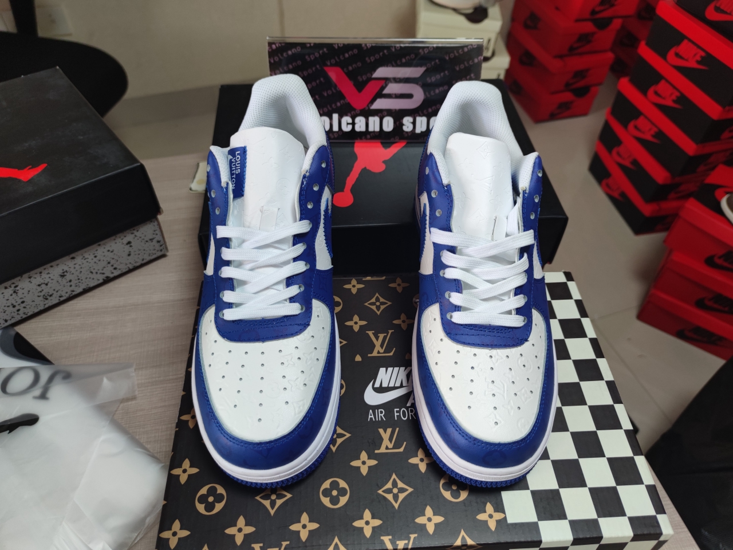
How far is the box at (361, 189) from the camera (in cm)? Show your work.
Edges: (199, 224), (567, 215)
Real size across the view ≈ 43.3 cm
Size in the image = √((567 − 199)² + (224 − 215)²) = 368 px
Focal length ≈ 510 px
Depth = focal length × real size ÷ size in the image = 510 × 43.3 ÷ 368 = 60.0 cm
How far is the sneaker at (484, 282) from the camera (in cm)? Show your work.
Edges: (481, 80), (481, 485)
Real size across the view ≈ 30.2 cm
Size in the image = 485 − 80 = 405 px
Depth = focal length × real size ÷ size in the image = 510 × 30.2 ÷ 405 = 38.0 cm
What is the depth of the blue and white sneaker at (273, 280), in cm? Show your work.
Edges: (265, 77), (265, 486)
Real size across the view ≈ 29.7 cm
Size in the image = 486 − 77 = 409 px
Depth = focal length × real size ÷ size in the image = 510 × 29.7 ÷ 409 = 37.0 cm
